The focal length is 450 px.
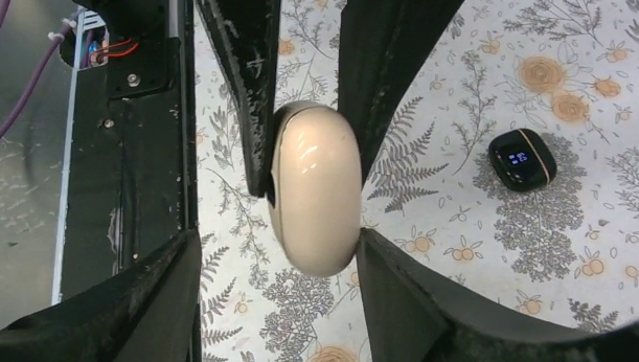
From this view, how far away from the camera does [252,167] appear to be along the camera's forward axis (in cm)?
14.1

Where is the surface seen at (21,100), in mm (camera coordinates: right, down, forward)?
(-334, -90, 476)

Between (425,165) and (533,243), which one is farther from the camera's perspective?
(425,165)

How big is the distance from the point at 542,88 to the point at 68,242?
1.540ft

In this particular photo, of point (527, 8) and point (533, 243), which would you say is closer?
point (533, 243)

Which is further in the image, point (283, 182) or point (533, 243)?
point (533, 243)

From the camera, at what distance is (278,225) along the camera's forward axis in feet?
0.452

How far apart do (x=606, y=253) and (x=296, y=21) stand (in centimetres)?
36.0

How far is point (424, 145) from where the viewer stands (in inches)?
16.64

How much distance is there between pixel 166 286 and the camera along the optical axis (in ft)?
0.337

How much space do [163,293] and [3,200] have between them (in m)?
0.454

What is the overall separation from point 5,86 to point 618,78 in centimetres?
64.5

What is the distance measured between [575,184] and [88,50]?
0.521 meters

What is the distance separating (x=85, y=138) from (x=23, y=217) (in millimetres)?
101

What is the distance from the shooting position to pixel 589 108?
0.420m

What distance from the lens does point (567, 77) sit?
1.422ft

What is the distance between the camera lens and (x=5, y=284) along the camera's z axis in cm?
40.9

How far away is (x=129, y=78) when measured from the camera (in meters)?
0.475

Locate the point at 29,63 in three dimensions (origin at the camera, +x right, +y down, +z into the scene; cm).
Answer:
(-34.8, -14.2, 51.2)

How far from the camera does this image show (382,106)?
13.1 centimetres

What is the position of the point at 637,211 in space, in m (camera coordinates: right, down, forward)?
(0.254, 0.025, 0.383)

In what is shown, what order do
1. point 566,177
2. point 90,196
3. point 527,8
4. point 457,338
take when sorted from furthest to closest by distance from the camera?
point 527,8 → point 90,196 → point 566,177 → point 457,338

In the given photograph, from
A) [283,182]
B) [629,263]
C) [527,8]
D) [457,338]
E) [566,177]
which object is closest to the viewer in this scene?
[457,338]
